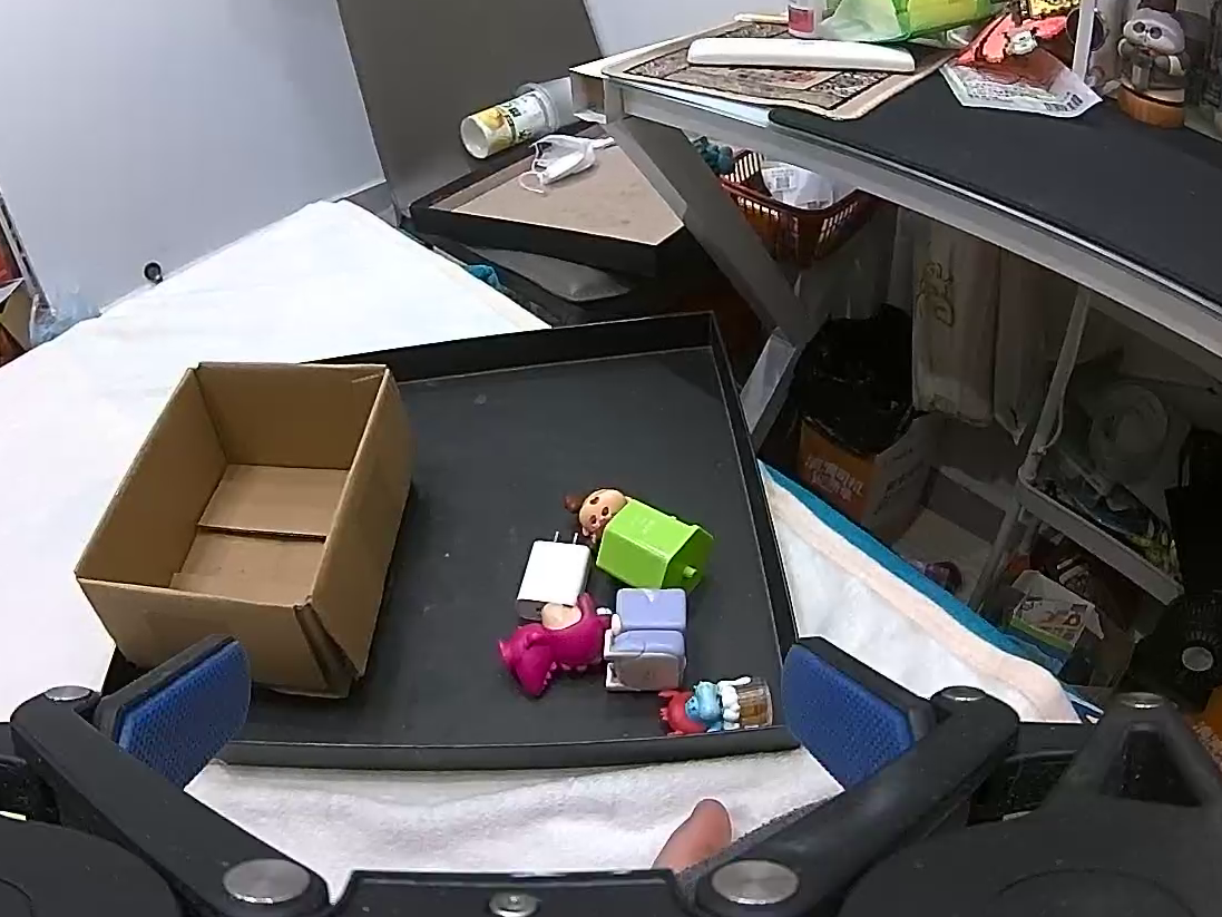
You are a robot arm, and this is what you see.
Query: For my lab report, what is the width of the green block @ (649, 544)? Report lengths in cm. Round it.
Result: 5cm
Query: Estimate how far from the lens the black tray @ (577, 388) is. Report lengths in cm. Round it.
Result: 65cm
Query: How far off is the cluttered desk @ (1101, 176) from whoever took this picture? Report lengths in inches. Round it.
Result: 15in
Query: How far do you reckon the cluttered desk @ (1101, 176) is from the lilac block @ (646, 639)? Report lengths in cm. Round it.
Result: 38cm
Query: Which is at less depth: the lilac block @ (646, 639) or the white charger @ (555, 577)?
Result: the lilac block
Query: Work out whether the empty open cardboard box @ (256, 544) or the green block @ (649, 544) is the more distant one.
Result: the empty open cardboard box
